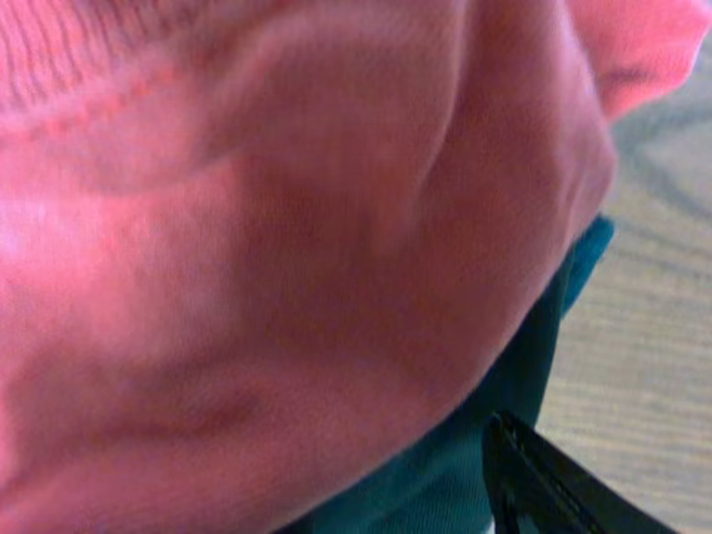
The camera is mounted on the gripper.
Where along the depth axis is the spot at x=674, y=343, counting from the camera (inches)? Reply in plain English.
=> It's roughly 9.0 in from the lens.
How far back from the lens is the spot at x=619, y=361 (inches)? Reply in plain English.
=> The depth is 8.8 in.
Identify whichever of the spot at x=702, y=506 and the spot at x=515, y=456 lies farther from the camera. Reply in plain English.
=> the spot at x=702, y=506
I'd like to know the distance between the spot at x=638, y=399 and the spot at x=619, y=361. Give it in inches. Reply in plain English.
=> It's about 0.8 in.
